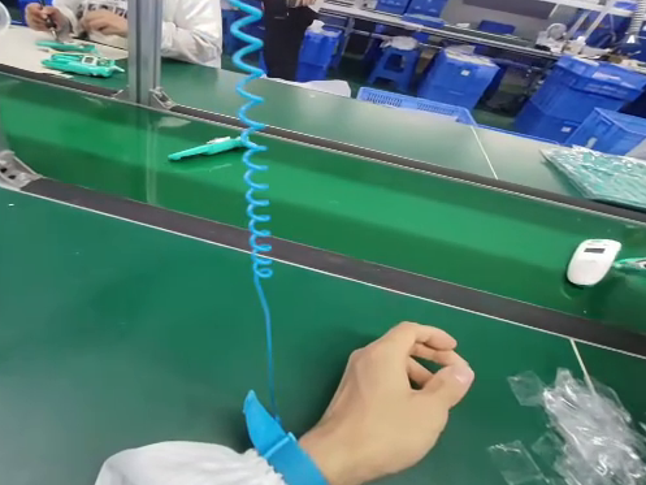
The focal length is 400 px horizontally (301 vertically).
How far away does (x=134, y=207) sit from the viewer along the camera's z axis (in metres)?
0.454

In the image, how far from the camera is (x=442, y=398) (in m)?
0.305

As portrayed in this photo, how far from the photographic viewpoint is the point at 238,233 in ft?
1.484

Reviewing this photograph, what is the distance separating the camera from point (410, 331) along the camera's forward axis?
1.116ft

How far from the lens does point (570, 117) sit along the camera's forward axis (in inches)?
110.42

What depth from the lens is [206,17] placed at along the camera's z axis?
0.844 m

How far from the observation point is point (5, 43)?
0.715 meters
